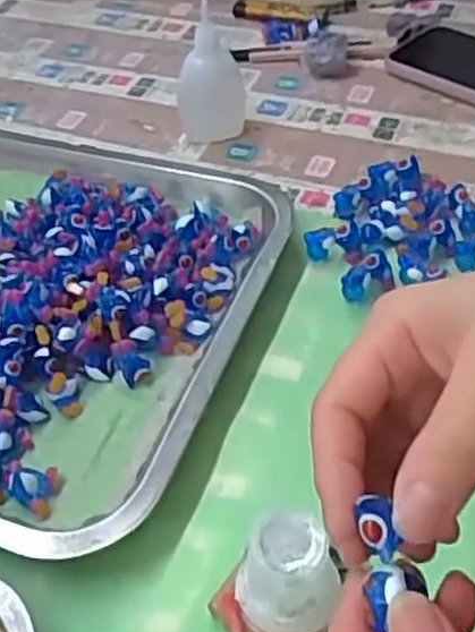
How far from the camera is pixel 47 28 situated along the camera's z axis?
71.0 cm

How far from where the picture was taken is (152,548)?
13.36 inches

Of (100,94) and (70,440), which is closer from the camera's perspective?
(70,440)

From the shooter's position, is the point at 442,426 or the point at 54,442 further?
the point at 54,442

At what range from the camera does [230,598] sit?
304 mm

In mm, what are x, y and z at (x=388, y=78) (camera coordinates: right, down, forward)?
(114, -181, 606)

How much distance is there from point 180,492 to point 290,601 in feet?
0.282

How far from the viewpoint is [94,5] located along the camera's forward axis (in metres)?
0.738

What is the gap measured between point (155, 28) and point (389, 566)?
0.585 metres

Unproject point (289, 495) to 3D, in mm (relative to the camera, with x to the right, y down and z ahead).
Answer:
(23, 79, 357)

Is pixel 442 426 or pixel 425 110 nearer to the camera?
pixel 442 426

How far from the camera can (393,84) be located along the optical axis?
1.965ft

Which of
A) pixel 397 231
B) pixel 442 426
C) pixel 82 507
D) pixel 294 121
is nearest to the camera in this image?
pixel 442 426

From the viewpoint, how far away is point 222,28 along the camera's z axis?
0.677m

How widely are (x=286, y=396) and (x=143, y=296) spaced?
9.1 centimetres

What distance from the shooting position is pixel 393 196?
0.488m

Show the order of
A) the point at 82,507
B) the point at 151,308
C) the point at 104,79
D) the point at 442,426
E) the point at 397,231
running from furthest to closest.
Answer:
the point at 104,79, the point at 397,231, the point at 151,308, the point at 82,507, the point at 442,426

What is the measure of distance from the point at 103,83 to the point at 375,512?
1.621ft

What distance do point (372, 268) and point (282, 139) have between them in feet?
0.525

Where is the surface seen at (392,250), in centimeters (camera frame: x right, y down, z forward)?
(8.9, -3.8, 46.3)

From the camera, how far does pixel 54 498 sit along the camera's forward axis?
0.355 m

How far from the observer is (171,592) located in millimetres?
323

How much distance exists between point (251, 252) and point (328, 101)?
0.188m
